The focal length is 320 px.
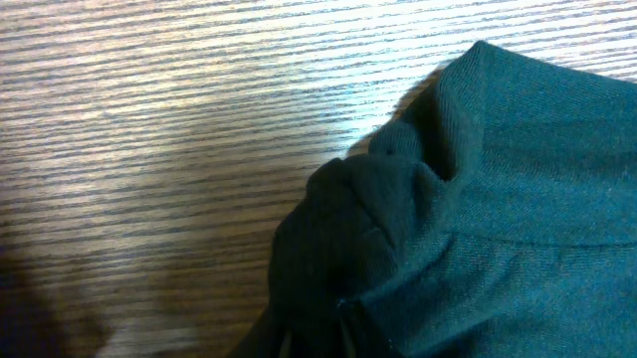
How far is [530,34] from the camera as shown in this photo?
0.330ft

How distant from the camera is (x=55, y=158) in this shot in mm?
99

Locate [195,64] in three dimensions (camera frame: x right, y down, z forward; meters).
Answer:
(-0.039, -0.036, 0.100)

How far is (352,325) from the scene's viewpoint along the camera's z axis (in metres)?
0.065

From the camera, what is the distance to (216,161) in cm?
9.9

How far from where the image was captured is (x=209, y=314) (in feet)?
0.325

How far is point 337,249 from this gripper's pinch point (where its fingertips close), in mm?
15

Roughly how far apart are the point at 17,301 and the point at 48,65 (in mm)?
74

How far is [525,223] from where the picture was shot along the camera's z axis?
0.098 m

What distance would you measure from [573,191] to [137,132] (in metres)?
0.134

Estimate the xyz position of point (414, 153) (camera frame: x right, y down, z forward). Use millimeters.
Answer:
(28, -8, 97)

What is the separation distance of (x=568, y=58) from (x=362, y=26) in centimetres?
6.6

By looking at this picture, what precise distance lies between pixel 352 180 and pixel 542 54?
0.072 metres

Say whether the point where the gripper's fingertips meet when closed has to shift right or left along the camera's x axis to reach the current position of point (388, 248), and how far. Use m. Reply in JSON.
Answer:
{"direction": "right", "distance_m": 0.021}

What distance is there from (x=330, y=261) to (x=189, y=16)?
86 millimetres

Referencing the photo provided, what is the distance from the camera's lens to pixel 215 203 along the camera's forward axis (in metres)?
0.099

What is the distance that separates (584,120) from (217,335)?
131mm

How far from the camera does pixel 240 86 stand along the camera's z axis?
0.327 ft

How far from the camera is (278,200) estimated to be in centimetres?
10.0

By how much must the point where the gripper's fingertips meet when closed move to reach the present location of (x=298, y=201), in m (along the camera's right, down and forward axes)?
(-0.006, -0.027, 0.005)

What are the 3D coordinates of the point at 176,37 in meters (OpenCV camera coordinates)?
(-0.045, -0.044, 0.100)
